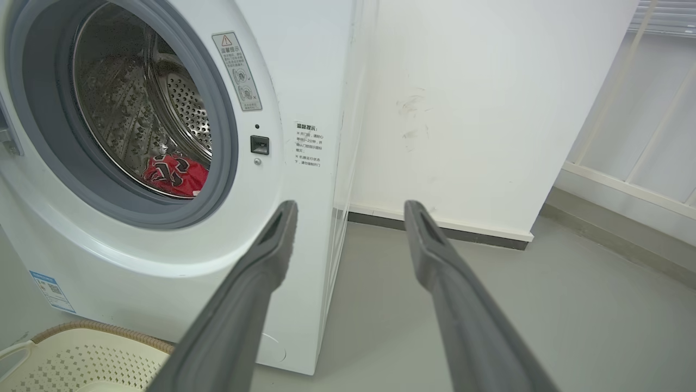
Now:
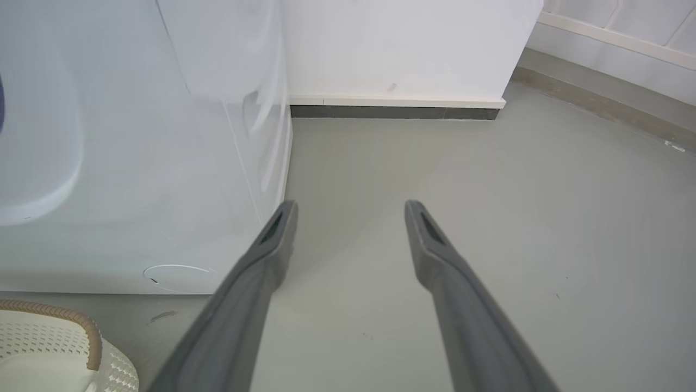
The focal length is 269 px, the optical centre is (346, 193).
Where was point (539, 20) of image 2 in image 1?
[565, 168]
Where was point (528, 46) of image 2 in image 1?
[557, 187]
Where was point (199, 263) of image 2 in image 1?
[276, 332]
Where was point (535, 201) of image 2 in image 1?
[562, 334]
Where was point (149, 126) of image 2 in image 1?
[302, 238]
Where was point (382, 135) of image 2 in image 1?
hidden
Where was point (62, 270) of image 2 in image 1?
[171, 316]
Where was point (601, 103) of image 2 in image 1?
[628, 248]
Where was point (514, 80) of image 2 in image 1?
[544, 216]
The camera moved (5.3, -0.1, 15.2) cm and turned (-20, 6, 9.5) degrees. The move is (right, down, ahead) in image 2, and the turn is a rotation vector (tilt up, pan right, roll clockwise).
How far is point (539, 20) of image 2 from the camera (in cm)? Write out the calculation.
Same point in image 1: (565, 168)
Lens distortion: too large to triangulate
Depth ≈ 115.3 cm
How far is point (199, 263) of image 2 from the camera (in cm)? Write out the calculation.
Same point in image 1: (276, 332)
Lens distortion: small
With the camera's turn undone = (276, 332) rotated by (20, -6, -9.5) degrees = (269, 241)
Parallax in x = 269 − 199 = 70 px
Pixels from centre = 269 − 346 = -77 px
Depth = (focal length × move right − pixels from centre × move ahead) ÷ parallax = (269 × 5.3 − (-77) × 15.2) ÷ 70 = (1425.7 − (-1170.4)) ÷ 70 = 2596.1 ÷ 70 = 37.1 cm
